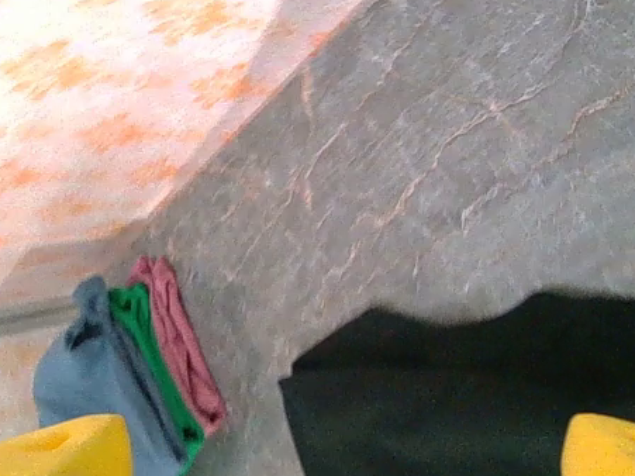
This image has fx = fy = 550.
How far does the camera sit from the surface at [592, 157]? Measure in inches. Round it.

approx. 10 in

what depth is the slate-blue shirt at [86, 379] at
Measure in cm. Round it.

approx. 57 cm

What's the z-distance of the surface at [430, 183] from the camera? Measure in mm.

approx. 333 mm

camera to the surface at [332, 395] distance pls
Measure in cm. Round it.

approx. 39 cm

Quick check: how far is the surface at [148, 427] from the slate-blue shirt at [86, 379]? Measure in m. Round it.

approx. 0.10 m

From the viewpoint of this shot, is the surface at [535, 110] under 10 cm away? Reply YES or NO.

NO

